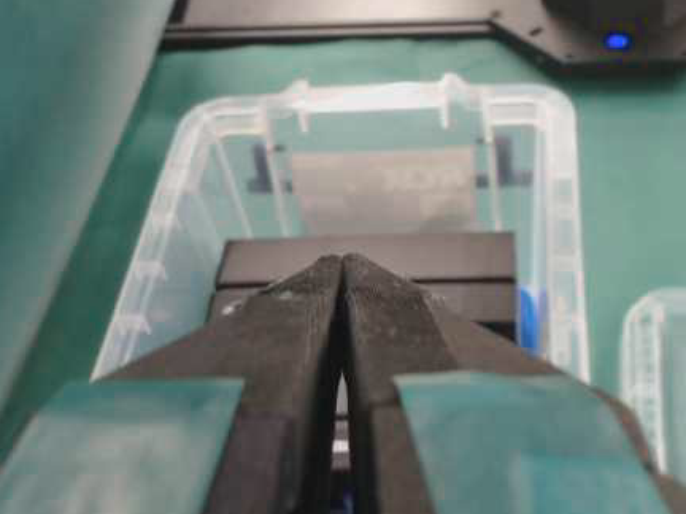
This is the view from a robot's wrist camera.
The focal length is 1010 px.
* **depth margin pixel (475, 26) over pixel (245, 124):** 287 millimeters.
